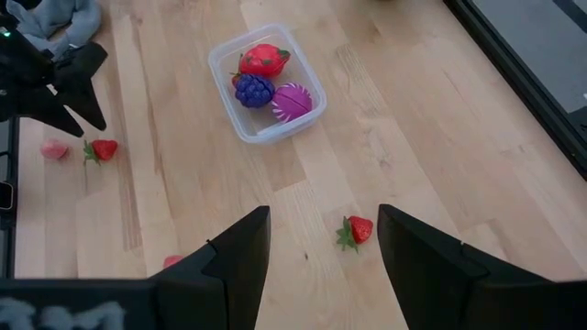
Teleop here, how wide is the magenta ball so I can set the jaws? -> 2.1 in
